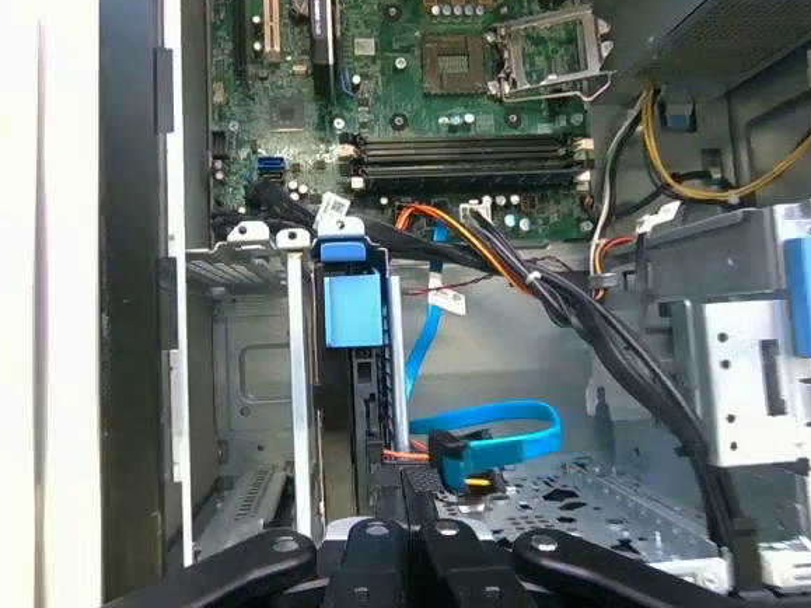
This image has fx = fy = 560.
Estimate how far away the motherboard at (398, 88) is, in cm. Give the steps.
True size: about 24.3 cm
Endpoints: (212, 88), (595, 88)
Size in pixels = 595 - 212 = 383 px
Depth = focal length * true size / size in pixels = 560 * 24.3 / 383 = 35.5 cm
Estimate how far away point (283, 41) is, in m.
0.358
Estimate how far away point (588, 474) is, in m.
0.336
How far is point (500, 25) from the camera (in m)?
0.365
